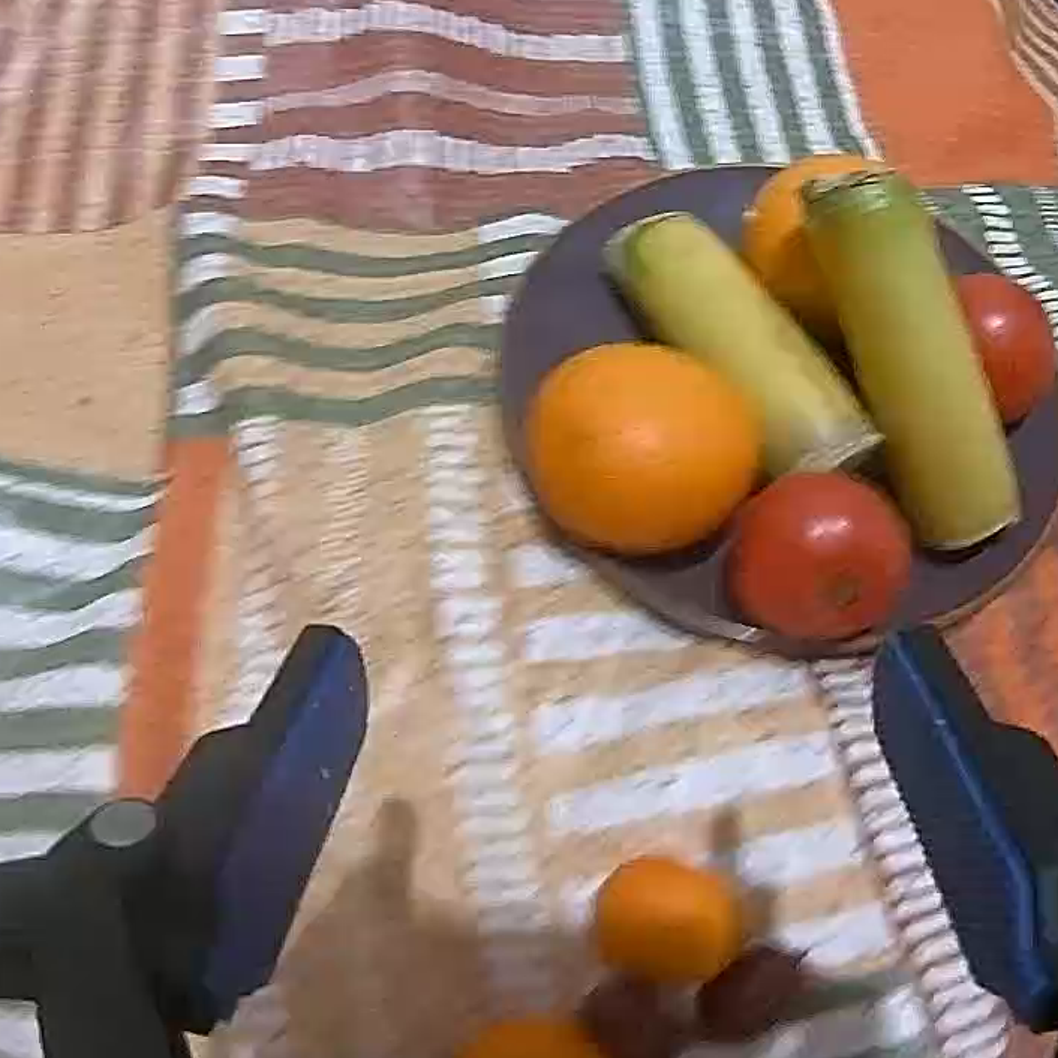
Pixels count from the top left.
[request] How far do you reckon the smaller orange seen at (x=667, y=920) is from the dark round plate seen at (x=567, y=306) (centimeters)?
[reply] 20
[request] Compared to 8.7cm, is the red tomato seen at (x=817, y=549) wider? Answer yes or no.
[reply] no
